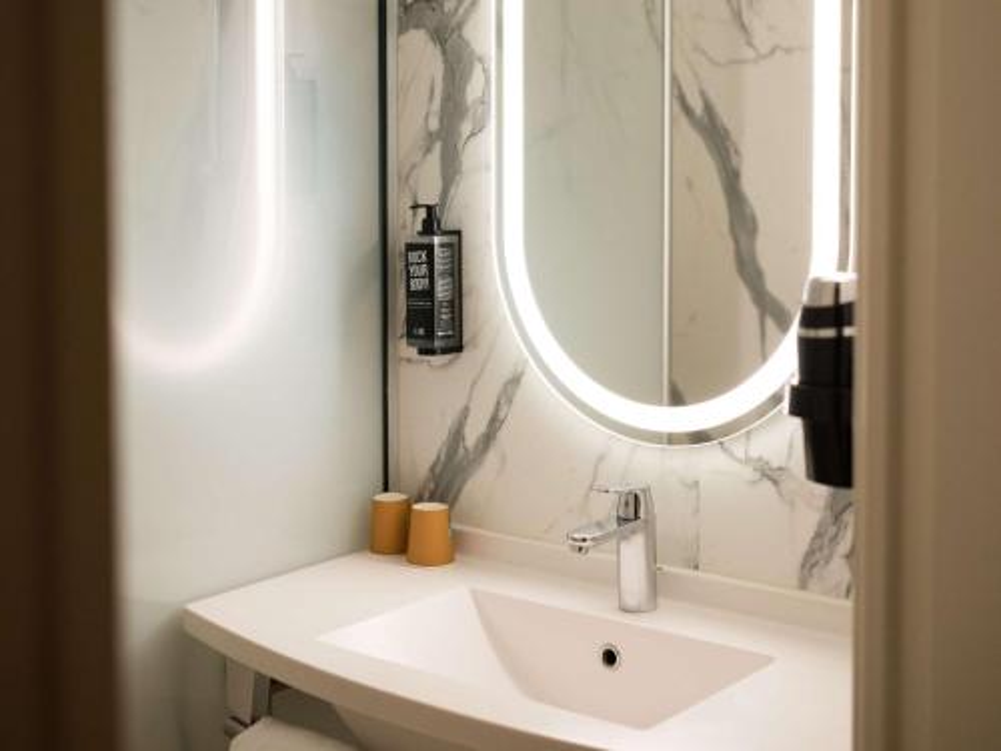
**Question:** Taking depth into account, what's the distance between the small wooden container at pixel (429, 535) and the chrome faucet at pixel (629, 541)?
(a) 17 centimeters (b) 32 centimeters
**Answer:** b

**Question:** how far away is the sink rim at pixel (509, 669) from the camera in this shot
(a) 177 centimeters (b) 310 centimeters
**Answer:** a

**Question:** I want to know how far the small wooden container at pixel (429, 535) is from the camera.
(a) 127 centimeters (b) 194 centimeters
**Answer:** b

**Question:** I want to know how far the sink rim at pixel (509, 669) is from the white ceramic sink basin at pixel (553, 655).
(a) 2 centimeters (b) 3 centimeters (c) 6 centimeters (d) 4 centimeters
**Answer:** c

